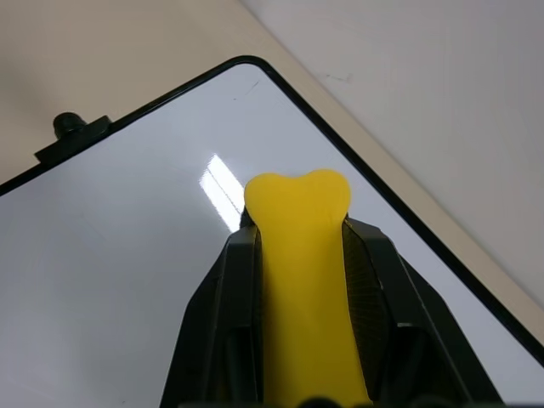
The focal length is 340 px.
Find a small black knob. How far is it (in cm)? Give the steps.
Position in the image: (66, 123)
Edge pixels: (55, 129), (79, 117)
Size in the image = √((79 - 55)² + (129 - 117)²) = 27 px
Actual size ≈ 1.1 cm
Distance from the camera = focal length · actual size / size in the image = 340 · 1.1 / 27 = 13.9 cm
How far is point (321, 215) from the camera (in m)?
0.099
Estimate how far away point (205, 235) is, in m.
0.124
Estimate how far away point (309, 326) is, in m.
0.086
